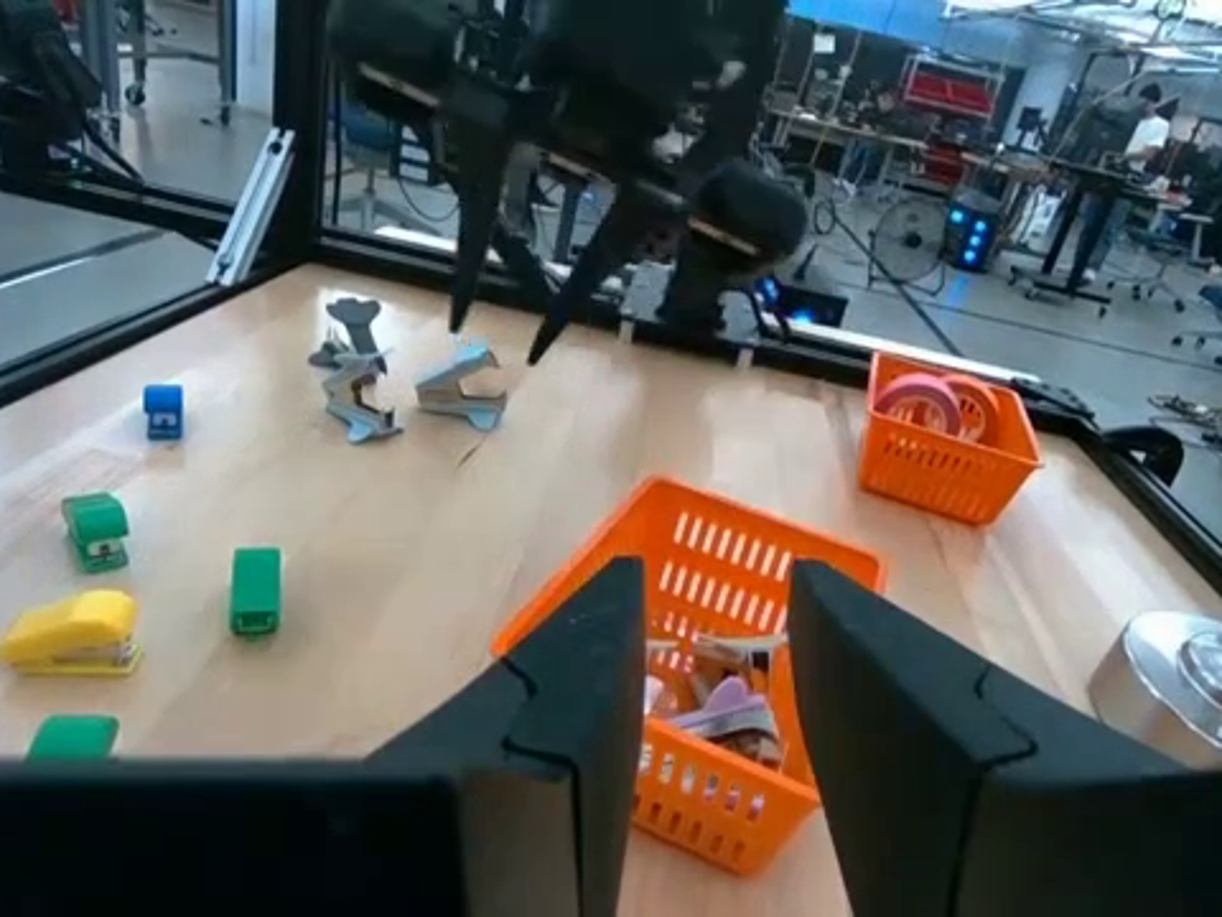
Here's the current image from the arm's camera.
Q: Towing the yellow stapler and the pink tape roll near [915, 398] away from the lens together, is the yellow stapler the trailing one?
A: yes
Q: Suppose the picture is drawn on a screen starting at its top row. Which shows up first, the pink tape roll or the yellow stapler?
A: the pink tape roll
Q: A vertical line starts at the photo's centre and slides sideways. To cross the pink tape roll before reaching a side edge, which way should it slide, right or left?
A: right
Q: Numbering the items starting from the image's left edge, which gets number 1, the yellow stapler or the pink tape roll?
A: the yellow stapler
